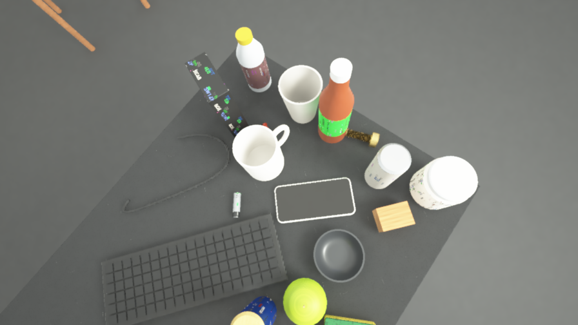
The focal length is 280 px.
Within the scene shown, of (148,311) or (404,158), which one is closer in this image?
(404,158)

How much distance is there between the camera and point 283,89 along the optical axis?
558 mm

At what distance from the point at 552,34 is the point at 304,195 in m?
1.547

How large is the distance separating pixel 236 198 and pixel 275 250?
0.131 metres

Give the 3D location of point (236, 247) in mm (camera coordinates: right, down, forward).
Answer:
(-103, 167, 553)

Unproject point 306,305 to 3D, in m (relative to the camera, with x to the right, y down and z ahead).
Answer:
(0.028, 0.236, 0.462)

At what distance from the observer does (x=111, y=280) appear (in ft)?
1.818

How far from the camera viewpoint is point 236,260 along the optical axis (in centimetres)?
54.3

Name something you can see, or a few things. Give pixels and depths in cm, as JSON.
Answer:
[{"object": "box", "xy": [217, 93], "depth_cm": 46.3}, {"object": "bowl", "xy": [338, 255], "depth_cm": 54.1}, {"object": "mug", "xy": [260, 151], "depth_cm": 61.5}, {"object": "cup", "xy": [300, 91], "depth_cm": 61.1}]

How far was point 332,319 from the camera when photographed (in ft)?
1.618

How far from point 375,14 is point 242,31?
3.822ft

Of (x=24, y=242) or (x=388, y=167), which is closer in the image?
(x=388, y=167)

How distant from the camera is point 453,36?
135.0 centimetres

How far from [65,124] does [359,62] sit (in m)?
1.491

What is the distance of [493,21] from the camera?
4.439ft

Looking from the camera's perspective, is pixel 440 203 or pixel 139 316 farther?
pixel 139 316

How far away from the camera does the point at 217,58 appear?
1.438 meters

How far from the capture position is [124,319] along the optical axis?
532mm
